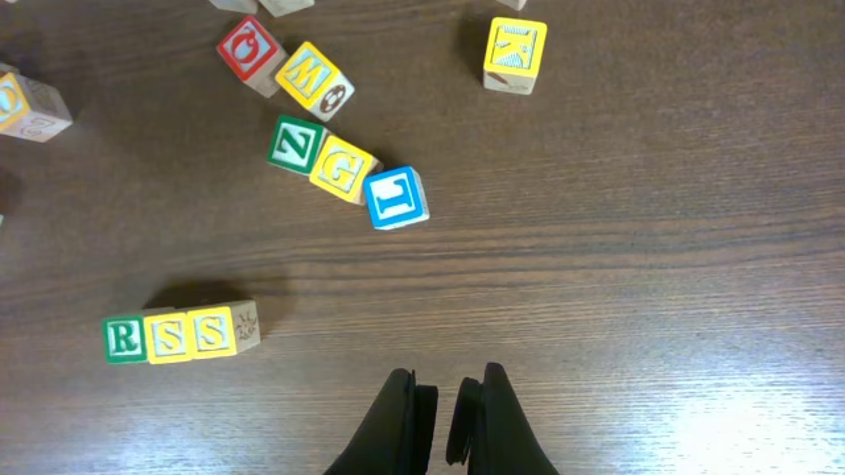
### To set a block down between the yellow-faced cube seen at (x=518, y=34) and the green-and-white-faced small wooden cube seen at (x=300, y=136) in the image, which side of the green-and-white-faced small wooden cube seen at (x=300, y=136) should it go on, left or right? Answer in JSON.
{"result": "right"}

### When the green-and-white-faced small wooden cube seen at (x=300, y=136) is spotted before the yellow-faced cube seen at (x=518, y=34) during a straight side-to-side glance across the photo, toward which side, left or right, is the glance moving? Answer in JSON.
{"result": "right"}

